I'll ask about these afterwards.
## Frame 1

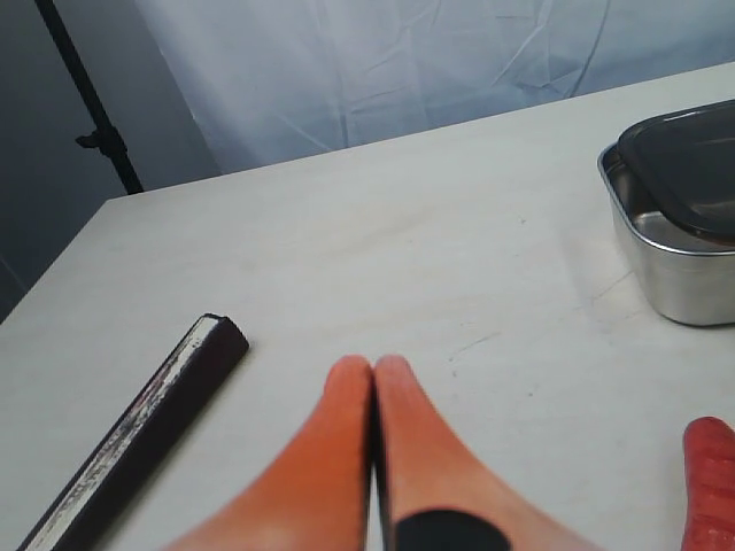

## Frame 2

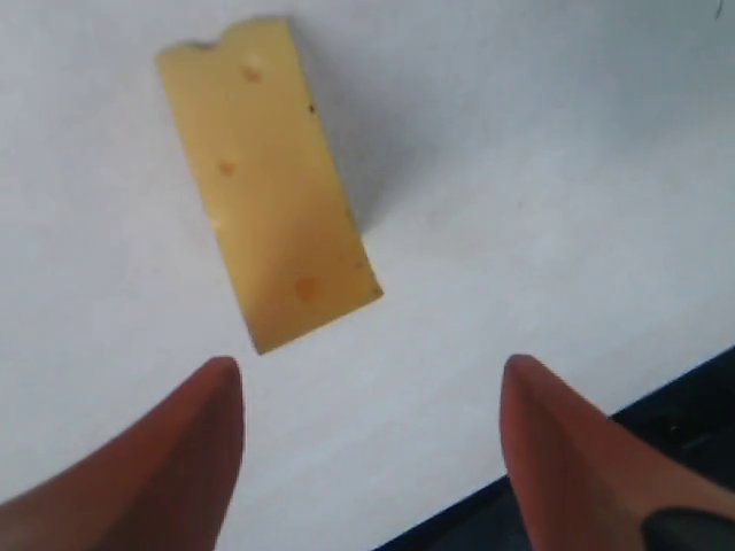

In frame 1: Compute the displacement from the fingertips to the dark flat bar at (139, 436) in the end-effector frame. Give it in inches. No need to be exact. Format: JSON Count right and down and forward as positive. {"right_in": -5, "down_in": 6, "forward_in": 7}
